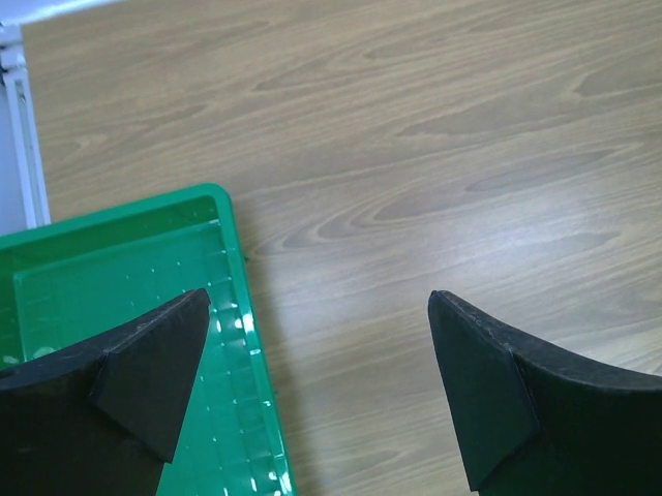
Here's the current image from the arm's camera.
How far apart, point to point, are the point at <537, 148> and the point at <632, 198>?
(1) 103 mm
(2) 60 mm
1
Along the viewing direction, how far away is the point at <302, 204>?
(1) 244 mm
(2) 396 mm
2
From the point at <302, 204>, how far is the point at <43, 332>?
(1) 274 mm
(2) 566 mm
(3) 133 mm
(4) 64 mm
1
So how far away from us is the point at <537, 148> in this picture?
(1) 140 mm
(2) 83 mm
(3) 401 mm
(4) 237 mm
3
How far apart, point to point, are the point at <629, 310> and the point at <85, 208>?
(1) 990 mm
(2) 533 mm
2
